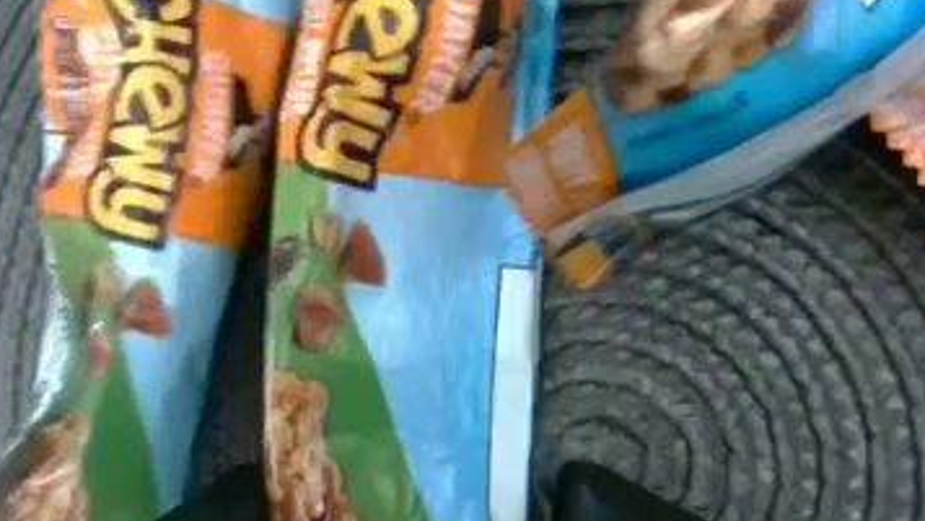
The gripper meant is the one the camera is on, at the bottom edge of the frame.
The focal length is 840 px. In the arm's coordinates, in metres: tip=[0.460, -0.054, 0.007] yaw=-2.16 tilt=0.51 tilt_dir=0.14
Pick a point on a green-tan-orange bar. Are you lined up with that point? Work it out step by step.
Green-tan-orange bar: pixel (389, 405)
Going straight down, the gripper lands at: (421, 505)
Error right in the picture ≈ 0.001 m
Error up in the picture ≈ 0.014 m
Picture right, in the arm's axes = (cos(yaw), sin(yaw)) = (cos(-2.16), sin(-2.16)) = (-0.556, -0.831)
Picture up, in the arm's axes = (-sin(yaw), cos(yaw)) = (0.831, -0.556)
Move = error right × picture right + error up × picture up = 0.001 × (-0.556, -0.831) + 0.014 × (0.831, -0.556) = (0.011, -0.009) m
Target = tip + move = (0.460, -0.054) + (0.011, -0.009) = (0.471, -0.063) m
Length of the move = √(0.011² + (-0.009)²) = 0.014 m
Lined up (within 0.02 m)? 0.014 < 0.02, so yes
